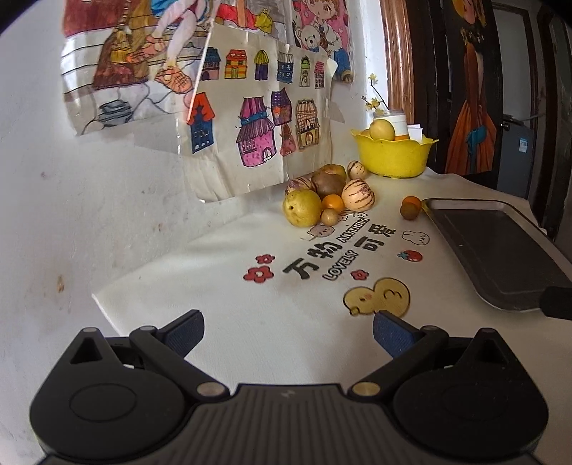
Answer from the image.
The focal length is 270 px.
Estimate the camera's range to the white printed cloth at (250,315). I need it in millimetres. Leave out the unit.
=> 229
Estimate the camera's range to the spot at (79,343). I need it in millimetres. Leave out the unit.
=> 68
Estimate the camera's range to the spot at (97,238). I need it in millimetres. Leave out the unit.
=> 249
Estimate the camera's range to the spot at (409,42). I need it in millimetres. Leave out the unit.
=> 504
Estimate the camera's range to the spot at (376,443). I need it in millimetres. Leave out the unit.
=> 40
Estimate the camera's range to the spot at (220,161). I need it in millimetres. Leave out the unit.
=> 357
